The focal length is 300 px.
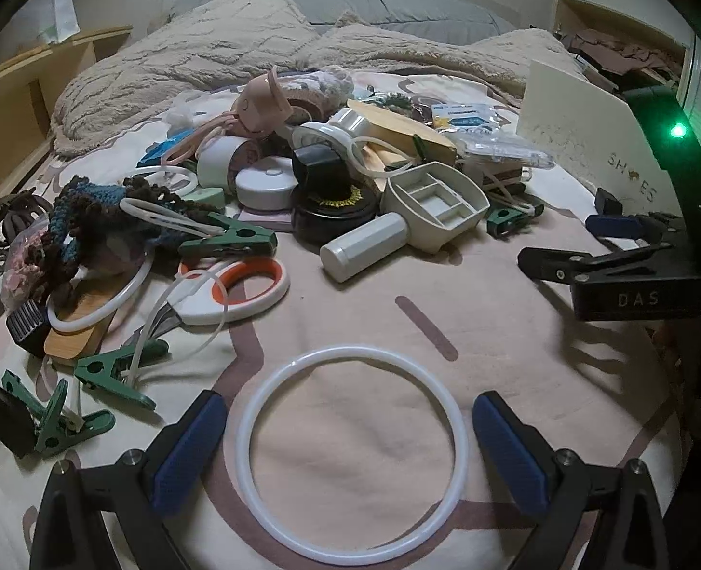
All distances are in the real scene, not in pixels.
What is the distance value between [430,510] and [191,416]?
0.085 metres

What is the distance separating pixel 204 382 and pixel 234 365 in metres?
0.015

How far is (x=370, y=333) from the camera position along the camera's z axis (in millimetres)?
122

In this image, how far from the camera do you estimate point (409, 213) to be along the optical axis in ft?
0.480

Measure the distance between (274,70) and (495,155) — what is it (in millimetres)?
151

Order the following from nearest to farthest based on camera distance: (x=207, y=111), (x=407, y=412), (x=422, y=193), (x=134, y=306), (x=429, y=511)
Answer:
(x=429, y=511) < (x=407, y=412) < (x=134, y=306) < (x=422, y=193) < (x=207, y=111)

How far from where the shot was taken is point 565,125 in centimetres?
23.1

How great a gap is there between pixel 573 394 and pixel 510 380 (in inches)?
1.43

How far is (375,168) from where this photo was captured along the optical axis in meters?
0.177

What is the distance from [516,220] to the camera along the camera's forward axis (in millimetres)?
168

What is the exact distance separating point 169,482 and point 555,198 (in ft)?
0.999

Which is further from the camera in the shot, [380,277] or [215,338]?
[380,277]

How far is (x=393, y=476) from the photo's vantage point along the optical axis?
83 mm

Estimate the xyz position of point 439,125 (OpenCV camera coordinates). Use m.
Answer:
(0.084, -0.153, 0.244)

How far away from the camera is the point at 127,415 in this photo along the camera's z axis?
8.9 cm

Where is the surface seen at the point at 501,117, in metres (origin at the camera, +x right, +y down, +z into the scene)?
(0.225, -0.256, 0.353)

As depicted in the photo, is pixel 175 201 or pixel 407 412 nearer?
pixel 407 412

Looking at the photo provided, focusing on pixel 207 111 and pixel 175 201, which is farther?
pixel 207 111

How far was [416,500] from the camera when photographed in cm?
7.7

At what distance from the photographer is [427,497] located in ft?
0.255

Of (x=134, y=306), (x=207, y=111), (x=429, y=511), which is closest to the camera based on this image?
(x=429, y=511)

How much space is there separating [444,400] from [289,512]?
0.068 meters

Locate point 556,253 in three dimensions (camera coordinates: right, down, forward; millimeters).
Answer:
(112, -19, 133)
